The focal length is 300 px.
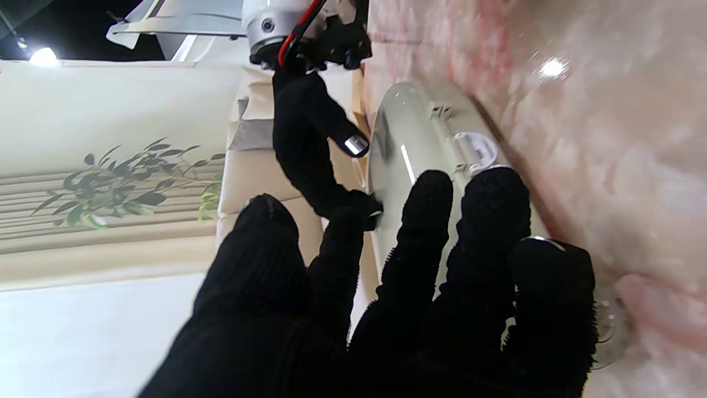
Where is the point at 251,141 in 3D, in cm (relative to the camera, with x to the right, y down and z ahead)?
(-29.1, -17.0, 82.4)

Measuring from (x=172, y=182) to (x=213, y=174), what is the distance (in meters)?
0.099

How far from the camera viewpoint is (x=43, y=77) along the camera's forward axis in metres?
0.886

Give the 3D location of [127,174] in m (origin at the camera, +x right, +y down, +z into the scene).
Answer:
(-0.592, -0.075, 0.769)

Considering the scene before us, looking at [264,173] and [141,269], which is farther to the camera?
[264,173]

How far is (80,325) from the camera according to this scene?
522 mm

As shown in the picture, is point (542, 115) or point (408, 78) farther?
point (408, 78)

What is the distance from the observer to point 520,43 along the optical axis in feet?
0.795

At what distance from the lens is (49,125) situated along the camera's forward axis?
83.2 cm

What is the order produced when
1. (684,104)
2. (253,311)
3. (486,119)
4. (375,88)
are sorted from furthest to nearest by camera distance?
1. (375,88)
2. (486,119)
3. (684,104)
4. (253,311)

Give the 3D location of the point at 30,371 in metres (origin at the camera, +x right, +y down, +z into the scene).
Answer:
(-0.522, 0.266, 0.469)

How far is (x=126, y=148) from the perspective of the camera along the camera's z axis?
82.8cm

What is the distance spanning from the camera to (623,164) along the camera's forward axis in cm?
17.0

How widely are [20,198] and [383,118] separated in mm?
926

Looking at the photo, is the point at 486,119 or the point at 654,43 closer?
the point at 654,43

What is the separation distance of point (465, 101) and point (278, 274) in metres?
0.242

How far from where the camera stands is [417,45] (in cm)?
44.7

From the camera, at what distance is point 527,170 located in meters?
0.244

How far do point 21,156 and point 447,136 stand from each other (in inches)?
43.95

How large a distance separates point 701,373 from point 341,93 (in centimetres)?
99.6

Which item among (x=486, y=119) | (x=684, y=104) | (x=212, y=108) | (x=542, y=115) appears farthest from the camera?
(x=212, y=108)

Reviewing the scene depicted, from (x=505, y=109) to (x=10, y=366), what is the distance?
793 mm

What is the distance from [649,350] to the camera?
16.2 centimetres
